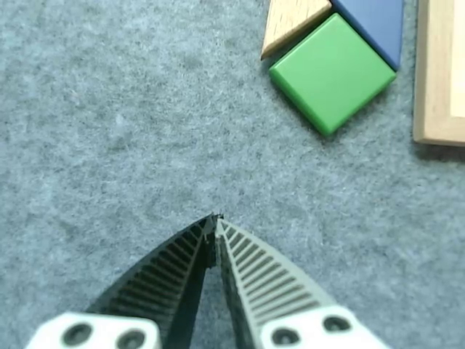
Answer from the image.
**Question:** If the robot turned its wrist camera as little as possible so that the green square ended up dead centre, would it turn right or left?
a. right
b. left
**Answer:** a

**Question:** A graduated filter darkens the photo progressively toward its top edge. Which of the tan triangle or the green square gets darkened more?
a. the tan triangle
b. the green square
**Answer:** a

